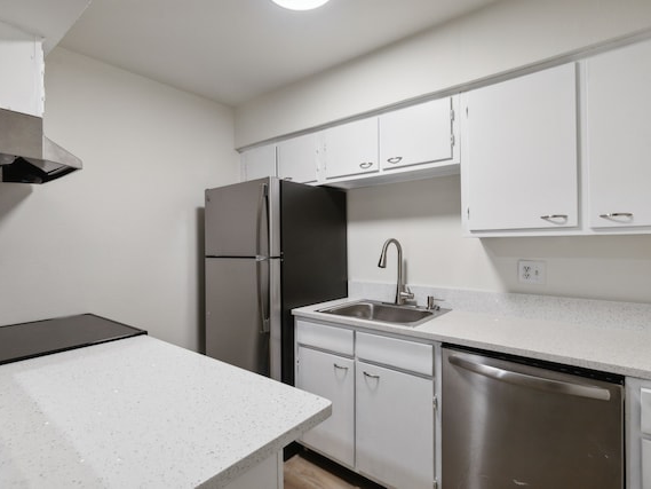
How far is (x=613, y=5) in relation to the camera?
4.61 feet

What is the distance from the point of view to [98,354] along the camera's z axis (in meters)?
1.26

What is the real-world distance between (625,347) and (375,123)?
158 centimetres

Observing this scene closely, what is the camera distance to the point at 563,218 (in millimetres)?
1498

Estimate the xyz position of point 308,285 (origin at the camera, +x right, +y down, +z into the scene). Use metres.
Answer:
(-0.11, 0.26, 2.22)

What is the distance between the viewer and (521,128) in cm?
160

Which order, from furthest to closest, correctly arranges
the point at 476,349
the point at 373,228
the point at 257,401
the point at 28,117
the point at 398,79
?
the point at 373,228
the point at 398,79
the point at 476,349
the point at 28,117
the point at 257,401

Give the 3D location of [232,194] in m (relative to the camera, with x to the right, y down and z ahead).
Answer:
(-0.61, -0.33, 2.27)

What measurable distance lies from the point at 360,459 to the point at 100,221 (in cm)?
204

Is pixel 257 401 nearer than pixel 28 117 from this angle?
Yes

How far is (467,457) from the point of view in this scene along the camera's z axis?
56.8 inches

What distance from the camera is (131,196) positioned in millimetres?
2276

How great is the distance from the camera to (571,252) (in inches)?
67.9

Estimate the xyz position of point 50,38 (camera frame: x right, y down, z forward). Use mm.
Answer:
(-913, -684, 1147)

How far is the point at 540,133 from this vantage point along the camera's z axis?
1.55m

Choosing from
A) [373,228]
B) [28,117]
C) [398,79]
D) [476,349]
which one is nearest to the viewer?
[28,117]

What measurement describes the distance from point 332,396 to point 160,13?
2174mm

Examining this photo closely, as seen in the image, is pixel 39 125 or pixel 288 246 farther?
pixel 288 246

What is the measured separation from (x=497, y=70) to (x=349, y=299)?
1.60 metres

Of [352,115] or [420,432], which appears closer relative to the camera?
[420,432]

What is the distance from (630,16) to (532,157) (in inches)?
23.6

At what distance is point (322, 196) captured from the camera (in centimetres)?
234

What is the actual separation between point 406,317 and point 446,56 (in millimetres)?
1465
